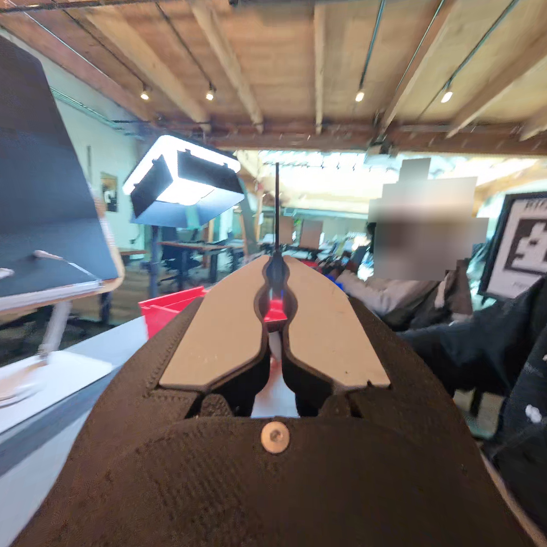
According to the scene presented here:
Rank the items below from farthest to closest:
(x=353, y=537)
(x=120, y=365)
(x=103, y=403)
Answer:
(x=120, y=365) > (x=103, y=403) > (x=353, y=537)

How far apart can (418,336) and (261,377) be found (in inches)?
19.65

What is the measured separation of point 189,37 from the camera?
3149 mm

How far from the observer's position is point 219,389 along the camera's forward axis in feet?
0.209

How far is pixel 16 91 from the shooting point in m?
0.404

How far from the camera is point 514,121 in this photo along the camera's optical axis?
407.8 centimetres

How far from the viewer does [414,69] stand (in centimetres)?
302.6

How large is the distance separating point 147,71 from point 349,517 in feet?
15.920

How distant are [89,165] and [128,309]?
3.739 m

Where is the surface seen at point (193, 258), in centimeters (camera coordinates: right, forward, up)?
(-135.6, 407.0, 25.4)

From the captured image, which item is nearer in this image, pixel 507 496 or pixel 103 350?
pixel 507 496

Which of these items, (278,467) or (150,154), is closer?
(278,467)

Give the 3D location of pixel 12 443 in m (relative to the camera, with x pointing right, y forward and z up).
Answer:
(-0.312, 0.287, -0.204)

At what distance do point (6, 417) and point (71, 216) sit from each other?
0.310 m

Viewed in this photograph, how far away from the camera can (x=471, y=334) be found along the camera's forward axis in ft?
1.349

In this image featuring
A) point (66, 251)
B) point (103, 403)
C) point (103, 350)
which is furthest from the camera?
point (103, 350)

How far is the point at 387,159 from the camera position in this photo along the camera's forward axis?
443.9cm

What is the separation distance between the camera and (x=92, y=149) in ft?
15.514

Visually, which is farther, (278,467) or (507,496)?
(507,496)

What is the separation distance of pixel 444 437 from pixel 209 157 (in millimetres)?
638

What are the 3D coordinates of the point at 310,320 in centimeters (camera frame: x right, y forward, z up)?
(1.3, 8.4, -1.7)

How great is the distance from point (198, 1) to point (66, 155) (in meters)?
3.165

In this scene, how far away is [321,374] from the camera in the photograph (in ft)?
0.217
